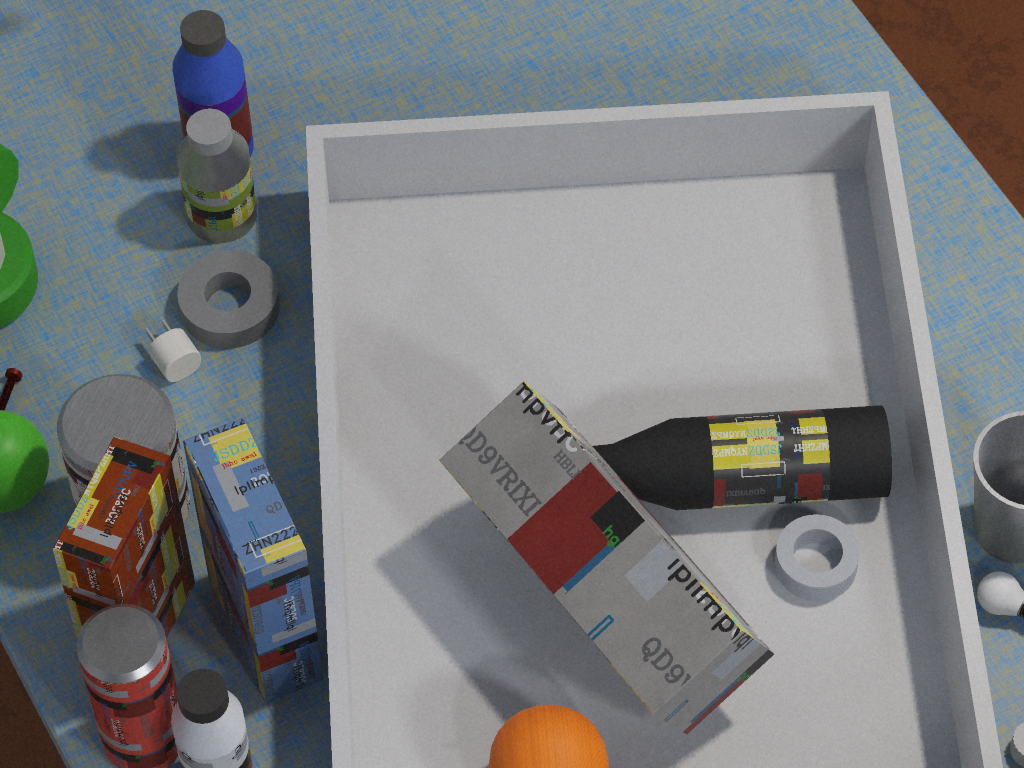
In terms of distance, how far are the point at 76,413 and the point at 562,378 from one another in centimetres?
33.8

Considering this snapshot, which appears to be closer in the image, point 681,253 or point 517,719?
point 517,719

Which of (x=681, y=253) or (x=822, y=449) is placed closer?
(x=822, y=449)

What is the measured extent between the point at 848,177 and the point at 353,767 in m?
0.58

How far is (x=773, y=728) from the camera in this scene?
192.9cm

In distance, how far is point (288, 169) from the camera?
2167mm

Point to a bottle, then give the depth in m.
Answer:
(216, 178), 2.073 m

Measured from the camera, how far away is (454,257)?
2.12m

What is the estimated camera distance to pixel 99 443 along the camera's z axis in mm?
1919

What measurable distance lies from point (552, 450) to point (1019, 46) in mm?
1645

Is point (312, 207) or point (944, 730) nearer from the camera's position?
point (944, 730)

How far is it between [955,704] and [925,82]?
61.29 inches

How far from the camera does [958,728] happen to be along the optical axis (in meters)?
1.92

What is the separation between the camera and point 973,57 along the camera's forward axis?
11.128 ft

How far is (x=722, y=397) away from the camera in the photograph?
206.0cm

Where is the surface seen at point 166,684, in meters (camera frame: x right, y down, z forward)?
(-0.208, 0.180, 1.843)

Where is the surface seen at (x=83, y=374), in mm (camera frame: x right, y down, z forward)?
(-290, -6, 2077)

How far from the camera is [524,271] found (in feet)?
6.94
